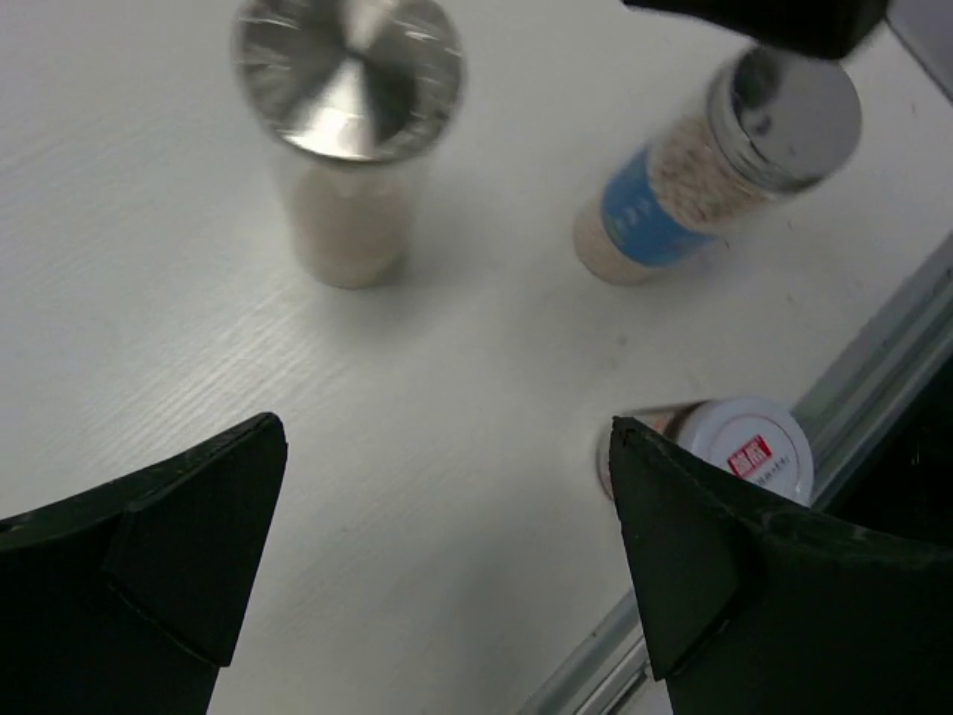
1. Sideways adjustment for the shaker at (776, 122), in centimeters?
Looks like 11.7 centimeters right.
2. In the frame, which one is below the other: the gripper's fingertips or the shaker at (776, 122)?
The gripper's fingertips appear below the shaker at (776, 122) in the frame.
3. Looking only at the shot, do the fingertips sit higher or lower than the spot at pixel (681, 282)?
In the shot, the fingertips appear lower than the spot at pixel (681, 282).
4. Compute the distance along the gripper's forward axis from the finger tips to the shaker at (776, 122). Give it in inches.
4.7 inches.
